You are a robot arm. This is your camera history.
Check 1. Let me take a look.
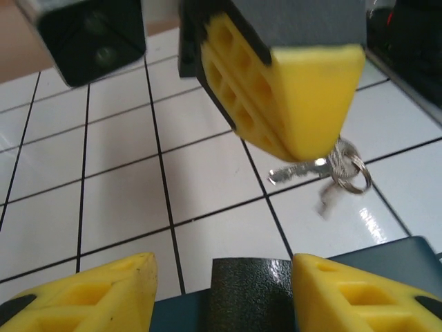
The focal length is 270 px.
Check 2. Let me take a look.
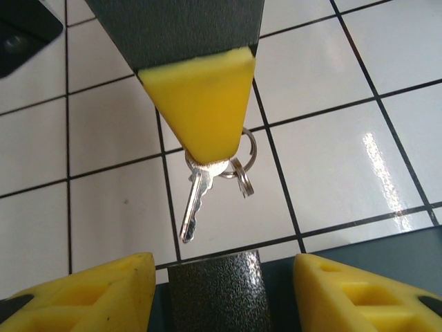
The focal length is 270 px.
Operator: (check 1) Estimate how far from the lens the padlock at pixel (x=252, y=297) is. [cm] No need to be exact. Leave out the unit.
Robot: 10
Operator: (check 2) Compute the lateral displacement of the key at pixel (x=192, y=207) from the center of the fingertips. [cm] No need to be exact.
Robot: left 1
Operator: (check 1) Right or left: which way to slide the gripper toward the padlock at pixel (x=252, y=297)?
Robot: right
